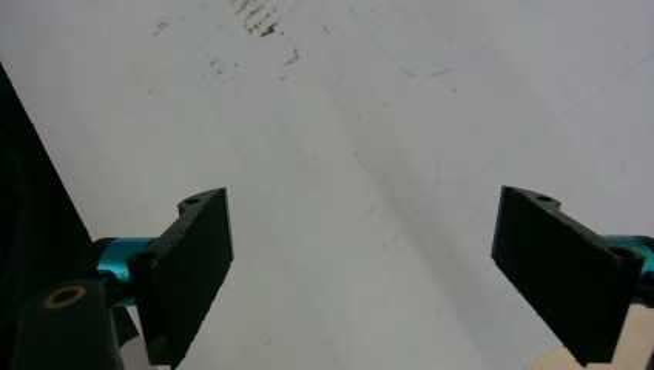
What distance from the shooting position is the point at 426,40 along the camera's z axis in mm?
248

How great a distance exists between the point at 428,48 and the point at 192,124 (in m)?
0.199

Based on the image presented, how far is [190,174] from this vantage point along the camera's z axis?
0.282 m

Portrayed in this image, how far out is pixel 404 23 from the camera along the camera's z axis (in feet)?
0.826

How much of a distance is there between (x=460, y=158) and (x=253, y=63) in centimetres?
17.9

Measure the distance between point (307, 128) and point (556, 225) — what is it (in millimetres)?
205

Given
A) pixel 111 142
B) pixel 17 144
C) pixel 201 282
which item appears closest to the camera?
pixel 201 282

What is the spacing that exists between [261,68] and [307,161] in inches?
3.42

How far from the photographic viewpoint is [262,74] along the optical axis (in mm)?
273

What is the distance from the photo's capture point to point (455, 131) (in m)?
0.240

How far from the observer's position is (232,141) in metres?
0.275

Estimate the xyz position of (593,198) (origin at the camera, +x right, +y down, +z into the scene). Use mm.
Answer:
(177, 8, 220)

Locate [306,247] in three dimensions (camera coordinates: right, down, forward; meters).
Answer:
(-0.015, 0.047, 0.258)

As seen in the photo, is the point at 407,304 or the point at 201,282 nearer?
the point at 201,282

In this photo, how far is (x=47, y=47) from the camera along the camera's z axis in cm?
32.2

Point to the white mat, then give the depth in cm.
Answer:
(347,139), 25.6 cm

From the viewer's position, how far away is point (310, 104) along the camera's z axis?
0.263 metres

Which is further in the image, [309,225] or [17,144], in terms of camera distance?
[17,144]
